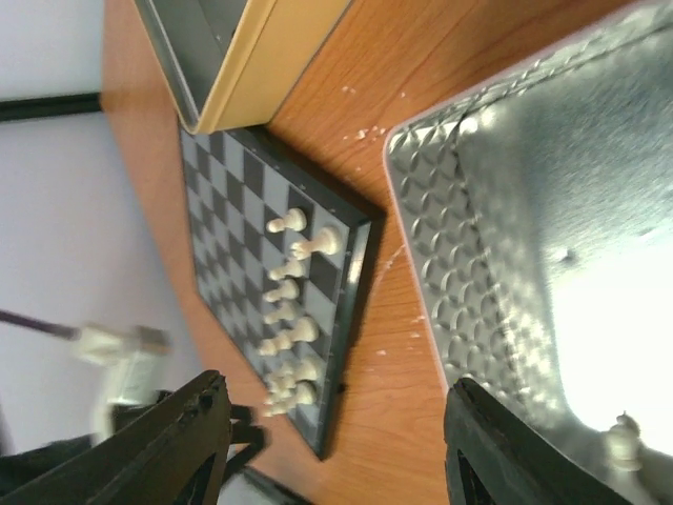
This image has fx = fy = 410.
[INFO] tool tip to the board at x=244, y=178 along axis: 25 cm
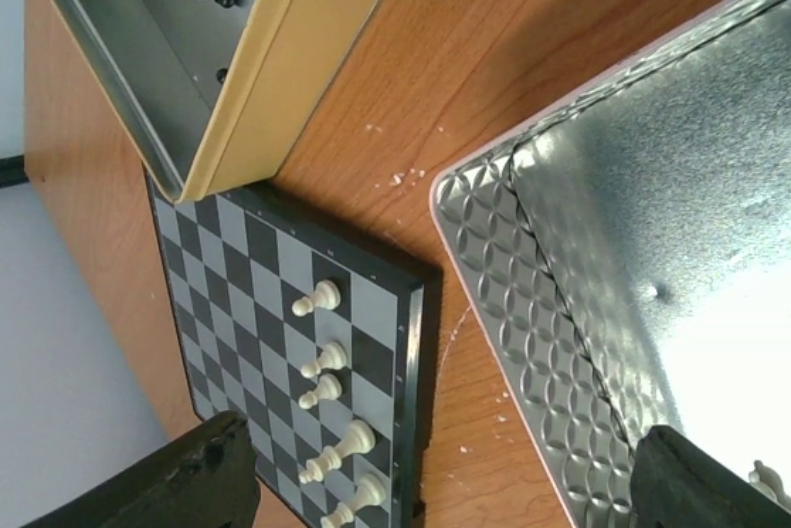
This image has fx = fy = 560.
[INFO] tool tip to the board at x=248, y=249 along axis: 23 cm
